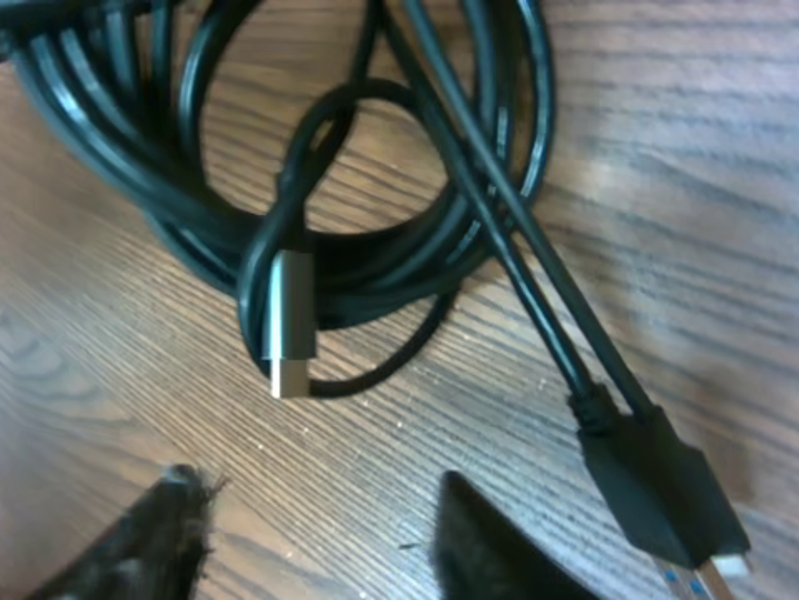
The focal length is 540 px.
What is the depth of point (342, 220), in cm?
18.2
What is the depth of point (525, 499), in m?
0.153
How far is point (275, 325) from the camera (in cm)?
10.5
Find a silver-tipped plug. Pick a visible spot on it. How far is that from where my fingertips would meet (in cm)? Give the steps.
Where the fingertips would meet: at (327, 496), depth: about 9.5 cm
Silver-tipped plug: at (290, 305), depth: about 10.5 cm
Forward = object depth - fingertip depth = 10.5 - 9.5 = 1.0 cm
Right of the fingertips: about -0.7 cm
Down from the fingertips: about -3.3 cm
Straight-line distance = sqrt(forward^2 + right^2 + down^2) = sqrt(1.0^2 + (-0.7)^2 + (-3.3)^2) = 3.5 cm
